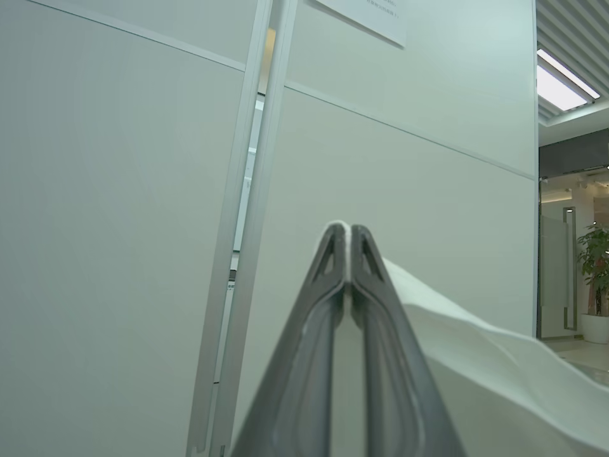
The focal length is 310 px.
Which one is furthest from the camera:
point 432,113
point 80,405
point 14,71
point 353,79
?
point 432,113

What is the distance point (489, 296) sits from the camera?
0.76 metres

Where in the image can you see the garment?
[500, 369]

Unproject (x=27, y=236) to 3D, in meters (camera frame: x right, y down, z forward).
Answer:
(-0.422, 0.012, 0.500)

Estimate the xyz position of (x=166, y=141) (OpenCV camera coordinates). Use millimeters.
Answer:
(-242, -155, 565)

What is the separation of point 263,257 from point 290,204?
0.12 m

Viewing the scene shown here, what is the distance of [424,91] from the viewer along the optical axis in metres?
0.70

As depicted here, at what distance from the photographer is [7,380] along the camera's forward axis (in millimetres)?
494

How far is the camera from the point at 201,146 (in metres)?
0.58

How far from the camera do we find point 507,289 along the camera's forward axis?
782mm

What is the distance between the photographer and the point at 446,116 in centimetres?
72.7

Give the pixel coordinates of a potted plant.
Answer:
(597,272)

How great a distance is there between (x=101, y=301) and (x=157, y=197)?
0.19m

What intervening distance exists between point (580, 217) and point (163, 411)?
14.743ft

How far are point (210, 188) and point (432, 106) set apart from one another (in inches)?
21.41

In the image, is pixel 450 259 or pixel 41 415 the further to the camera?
pixel 450 259

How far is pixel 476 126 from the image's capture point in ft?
2.49

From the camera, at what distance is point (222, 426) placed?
597 mm

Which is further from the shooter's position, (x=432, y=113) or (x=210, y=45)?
(x=432, y=113)
